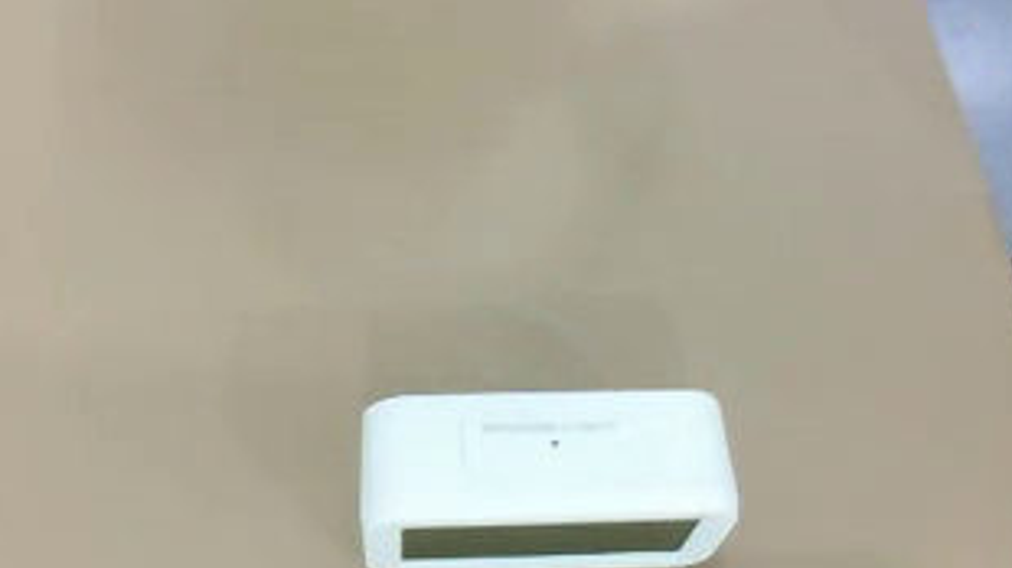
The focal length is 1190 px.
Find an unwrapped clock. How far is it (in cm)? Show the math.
Position in the image: (553, 481)
Endpoints: (360, 487), (735, 480)
Apparent span = √((735 - 360)² + (487 - 480)²) = 375 px
Physical span ≈ 13.2 cm
Depth = focal length · physical span / apparent span = 1190 · 13.2 / 375 = 41.9 cm
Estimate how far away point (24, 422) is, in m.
0.483
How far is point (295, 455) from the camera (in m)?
0.483
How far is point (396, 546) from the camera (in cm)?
42.3
